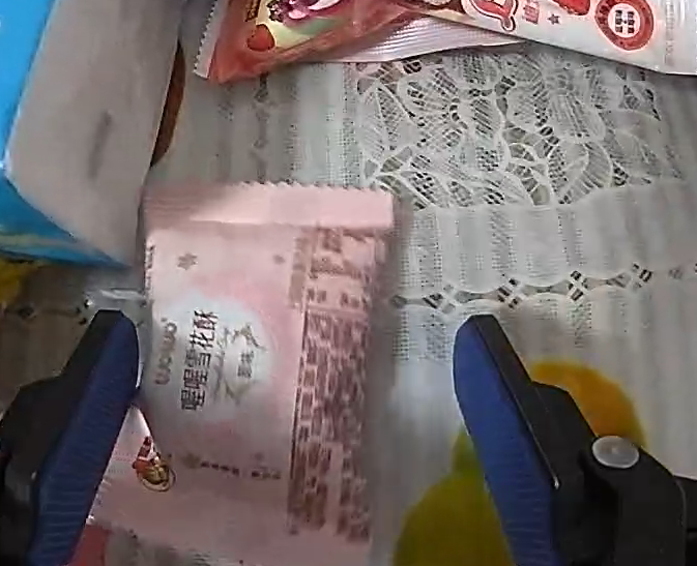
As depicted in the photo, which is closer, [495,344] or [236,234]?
[495,344]

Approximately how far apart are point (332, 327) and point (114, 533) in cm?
6.4

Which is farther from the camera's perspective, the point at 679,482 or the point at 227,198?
the point at 227,198

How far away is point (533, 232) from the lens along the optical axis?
0.14 m

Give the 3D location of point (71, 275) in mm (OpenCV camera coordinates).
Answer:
(-65, 0, 142)

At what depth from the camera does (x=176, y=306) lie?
5.17 inches

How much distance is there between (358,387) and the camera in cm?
12.7

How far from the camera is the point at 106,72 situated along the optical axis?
12.0 cm

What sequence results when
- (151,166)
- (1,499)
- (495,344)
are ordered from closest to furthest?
(1,499) → (495,344) → (151,166)

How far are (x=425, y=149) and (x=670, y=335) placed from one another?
7.1 cm

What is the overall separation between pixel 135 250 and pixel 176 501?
0.190 ft

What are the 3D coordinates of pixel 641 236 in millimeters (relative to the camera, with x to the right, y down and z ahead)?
(67, -8, 134)

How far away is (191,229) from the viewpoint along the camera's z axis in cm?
13.8

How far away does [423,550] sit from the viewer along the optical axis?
117 millimetres

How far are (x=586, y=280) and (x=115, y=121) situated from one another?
10.7 cm

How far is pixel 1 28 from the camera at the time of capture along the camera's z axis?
9.6cm

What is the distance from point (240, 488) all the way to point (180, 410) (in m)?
0.02

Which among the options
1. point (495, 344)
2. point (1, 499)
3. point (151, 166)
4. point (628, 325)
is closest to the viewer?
point (1, 499)

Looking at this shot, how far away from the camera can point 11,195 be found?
0.317 feet

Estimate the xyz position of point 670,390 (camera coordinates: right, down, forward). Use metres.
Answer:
(0.068, 0.025, 0.123)

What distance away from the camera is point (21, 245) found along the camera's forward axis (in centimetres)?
12.0

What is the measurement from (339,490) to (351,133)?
3.20 inches
